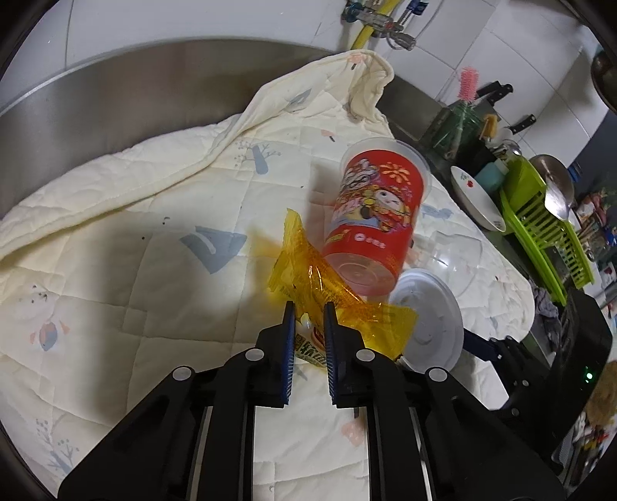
depth of the point at (x=132, y=171)	0.143 m
farther from lens, the point at (x=283, y=85) or the point at (x=323, y=399)	the point at (x=283, y=85)
distance the point at (x=283, y=85) to the point at (x=132, y=171)	0.189 m
the point at (x=437, y=348) depth	0.175 m
Euclidean distance the point at (x=437, y=348) to the point at (x=323, y=399)	0.114 m
depth of the point at (x=218, y=208)	0.180 m
the point at (x=223, y=138) camera depth	0.196 m
estimated depth of the point at (x=361, y=231)	0.144 m
